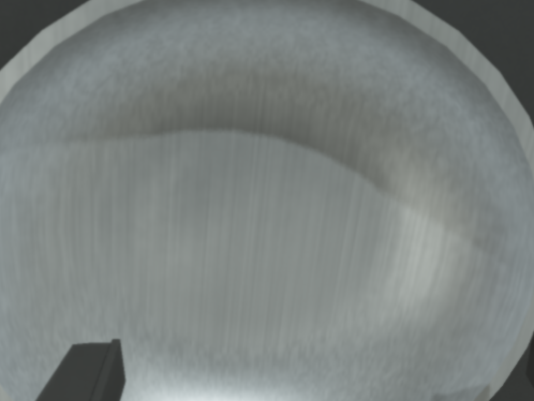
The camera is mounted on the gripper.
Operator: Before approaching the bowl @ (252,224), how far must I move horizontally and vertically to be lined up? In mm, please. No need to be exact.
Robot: left: 13 and up: 8
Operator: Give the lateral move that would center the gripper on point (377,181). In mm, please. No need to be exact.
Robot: right: 14
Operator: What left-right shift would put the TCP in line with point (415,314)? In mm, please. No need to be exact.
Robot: right: 25
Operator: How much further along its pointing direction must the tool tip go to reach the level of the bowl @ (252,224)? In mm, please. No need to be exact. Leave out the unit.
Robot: 38
